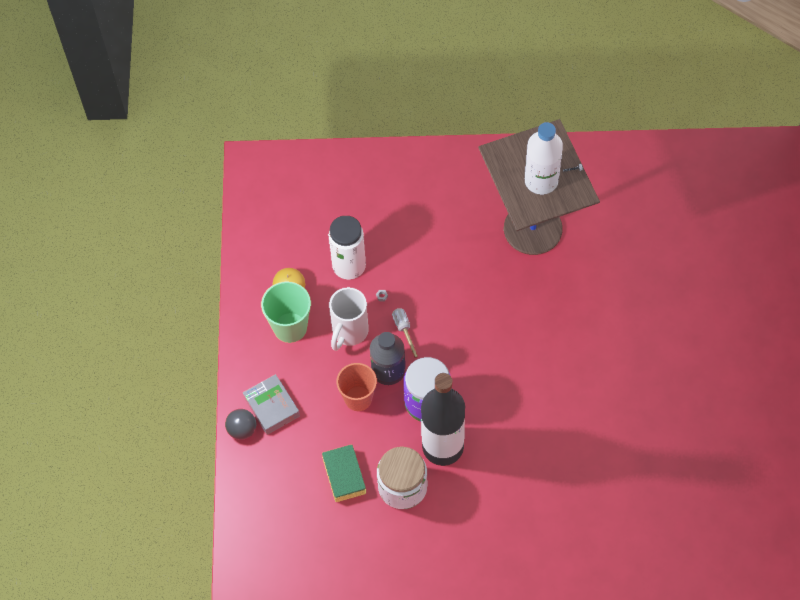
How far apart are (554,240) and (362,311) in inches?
15.70

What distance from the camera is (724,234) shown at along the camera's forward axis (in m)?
3.36

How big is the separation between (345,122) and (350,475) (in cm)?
139.5

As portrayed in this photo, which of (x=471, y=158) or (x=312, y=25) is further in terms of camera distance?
(x=312, y=25)

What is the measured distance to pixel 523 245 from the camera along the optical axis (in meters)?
3.35

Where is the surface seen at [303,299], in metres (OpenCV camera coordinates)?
(-0.178, -0.001, 3.238)

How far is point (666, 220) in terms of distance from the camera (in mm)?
3377

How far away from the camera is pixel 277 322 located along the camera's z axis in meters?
3.29

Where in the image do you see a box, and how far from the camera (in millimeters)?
(271, 404), 3196 millimeters

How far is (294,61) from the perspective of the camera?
438.9 cm

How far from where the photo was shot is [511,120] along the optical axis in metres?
4.30

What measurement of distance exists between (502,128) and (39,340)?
4.006ft

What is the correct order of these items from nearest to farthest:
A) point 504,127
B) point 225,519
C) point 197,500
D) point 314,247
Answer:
1. point 225,519
2. point 314,247
3. point 197,500
4. point 504,127

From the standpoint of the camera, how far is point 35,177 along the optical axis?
425.8 centimetres

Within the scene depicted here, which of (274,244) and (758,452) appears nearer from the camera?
(758,452)

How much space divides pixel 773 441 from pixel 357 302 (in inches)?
31.41

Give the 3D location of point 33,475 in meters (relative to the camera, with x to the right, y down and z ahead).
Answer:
(-0.819, 0.392, 3.924)

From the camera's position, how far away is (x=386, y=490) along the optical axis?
10.066 ft

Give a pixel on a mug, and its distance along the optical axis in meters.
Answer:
(348,318), 3.296 meters
